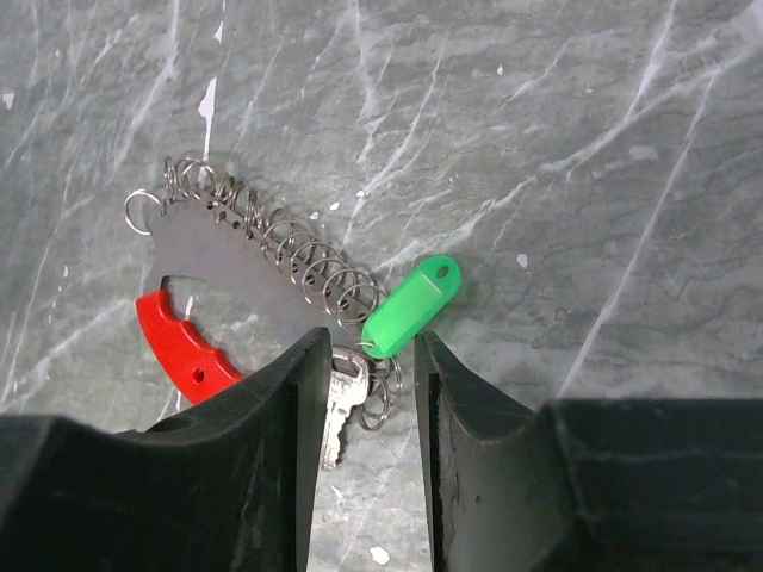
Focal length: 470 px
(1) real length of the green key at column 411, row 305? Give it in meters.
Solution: 0.049 m.
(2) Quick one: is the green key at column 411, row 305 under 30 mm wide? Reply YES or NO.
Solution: YES
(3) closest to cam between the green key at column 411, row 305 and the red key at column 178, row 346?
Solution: Going with the green key.
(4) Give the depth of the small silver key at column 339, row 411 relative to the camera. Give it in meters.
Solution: 0.194 m.
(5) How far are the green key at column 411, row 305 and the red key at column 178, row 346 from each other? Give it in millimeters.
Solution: I'd say 126 mm.
